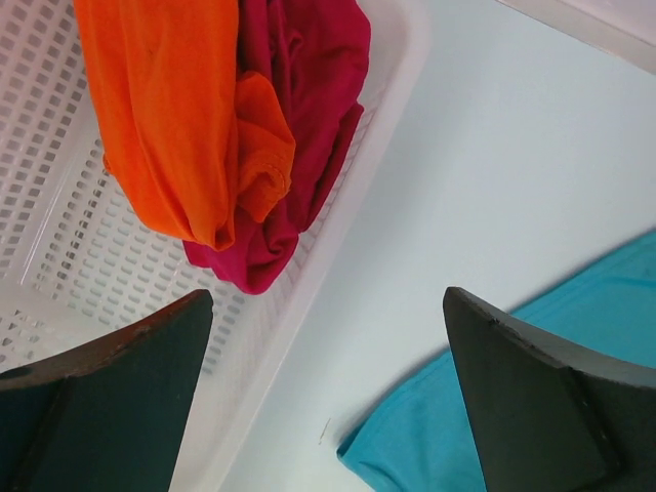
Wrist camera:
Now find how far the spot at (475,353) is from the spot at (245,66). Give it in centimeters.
I get 18.0 cm.

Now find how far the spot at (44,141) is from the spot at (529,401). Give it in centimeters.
I get 36.2 cm.

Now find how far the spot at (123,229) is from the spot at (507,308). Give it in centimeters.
I get 32.9 cm.

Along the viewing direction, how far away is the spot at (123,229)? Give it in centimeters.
Approximately 33.1 cm.

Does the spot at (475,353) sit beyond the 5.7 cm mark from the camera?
Yes.

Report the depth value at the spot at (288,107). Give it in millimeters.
223 mm from the camera.

